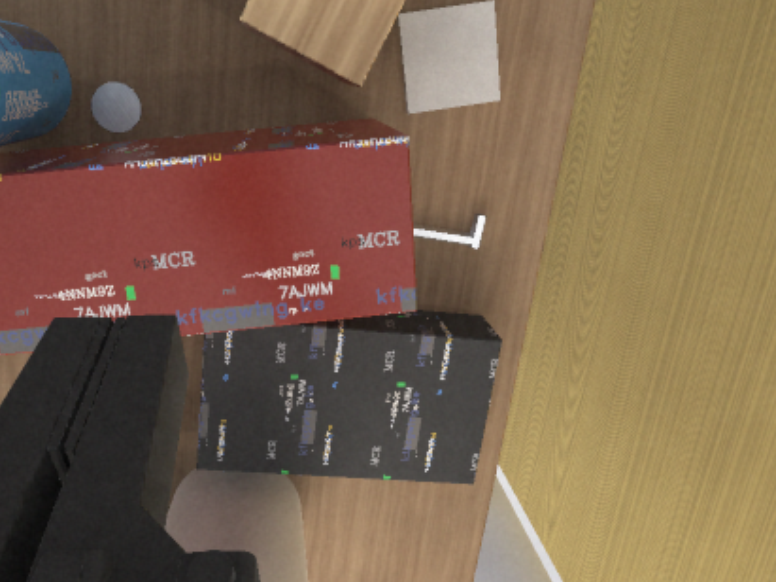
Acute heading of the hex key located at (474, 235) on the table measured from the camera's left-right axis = 11°
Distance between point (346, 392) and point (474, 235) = 11 cm
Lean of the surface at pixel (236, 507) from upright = 2°
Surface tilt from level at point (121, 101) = 0°
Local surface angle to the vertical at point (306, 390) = 90°
